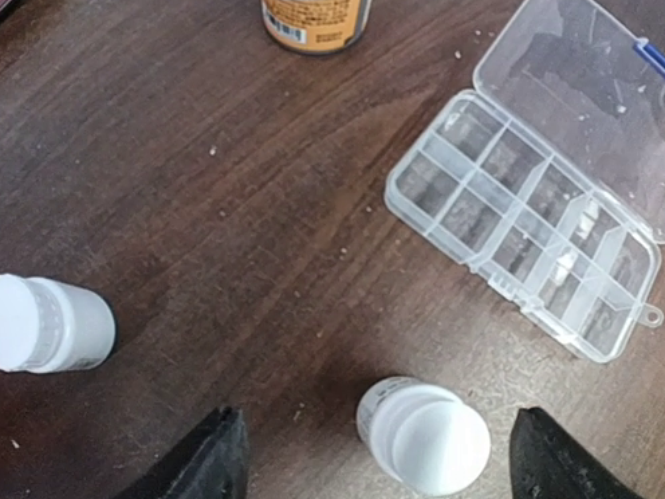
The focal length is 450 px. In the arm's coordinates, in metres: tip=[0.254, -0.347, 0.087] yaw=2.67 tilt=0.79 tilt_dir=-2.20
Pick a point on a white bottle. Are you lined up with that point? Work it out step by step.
White bottle: pixel (424, 439)
Going straight down, the gripper lands at: (353, 406)
Offset right in the image ≈ 0.014 m
Offset up in the image ≈ -0.005 m
Image right, in the arm's axes = (cos(yaw), sin(yaw)) = (cos(2.67), sin(2.67)) = (-0.891, 0.454)
Image up, in the arm's axes = (-sin(yaw), cos(yaw)) = (-0.454, -0.891)
Move = offset right × image right + offset up × image up = 0.014 × (-0.891, 0.454) + (-0.005) × (-0.454, -0.891) = (-0.010, 0.011) m
Goal = tip + move = (0.254, -0.347) + (-0.010, 0.011) = (0.244, -0.336) m
Distance to move = √((-0.010)² + 0.011²) = 0.015 m
Lined up (within 0.02 m)? 0.015 < 0.02, so yes
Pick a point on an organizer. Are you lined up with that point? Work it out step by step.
Organizer: pixel (524, 227)
Going straight down, the gripper lands at: (353, 406)
Offset right in the image ≈ 0.072 m
Offset up in the image ≈ 0.072 m
Image right, in the arm's axes = (cos(yaw), sin(yaw)) = (cos(2.67), sin(2.67)) = (-0.891, 0.454)
Image up, in the arm's axes = (-sin(yaw), cos(yaw)) = (-0.454, -0.891)
Move = offset right × image right + offset up × image up = 0.072 × (-0.891, 0.454) + 0.072 × (-0.454, -0.891) = (-0.097, -0.031) m
Goal = tip + move = (0.254, -0.347) + (-0.097, -0.031) = (0.157, -0.378) m
Distance to move = √((-0.097)² + (-0.031)²) = 0.102 m
Lined up (within 0.02 m)? 0.102 ≥ 0.02, so no
